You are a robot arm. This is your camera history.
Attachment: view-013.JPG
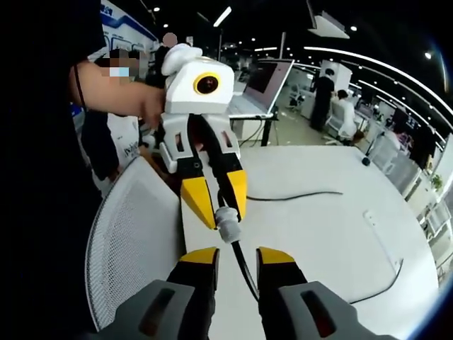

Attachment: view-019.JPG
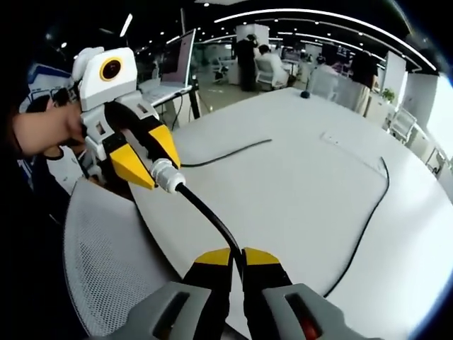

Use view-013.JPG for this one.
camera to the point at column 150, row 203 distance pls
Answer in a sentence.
That's 27.8 centimetres.
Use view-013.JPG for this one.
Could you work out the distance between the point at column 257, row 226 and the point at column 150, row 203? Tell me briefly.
24.9 centimetres or so.
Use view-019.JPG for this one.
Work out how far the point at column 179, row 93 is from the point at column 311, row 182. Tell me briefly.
approx 51.1 centimetres
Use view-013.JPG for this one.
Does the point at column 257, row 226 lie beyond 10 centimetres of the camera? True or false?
true
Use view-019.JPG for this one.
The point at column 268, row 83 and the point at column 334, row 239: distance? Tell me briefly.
About 277.6 centimetres, straight-line.
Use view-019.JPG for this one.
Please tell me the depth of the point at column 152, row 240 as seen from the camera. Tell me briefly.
Looks like 26.8 centimetres.
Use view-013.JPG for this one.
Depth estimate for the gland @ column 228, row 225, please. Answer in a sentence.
It's roughly 11.8 centimetres from the lens.
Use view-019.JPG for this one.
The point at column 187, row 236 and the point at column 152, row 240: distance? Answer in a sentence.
They're about 9.1 centimetres apart.
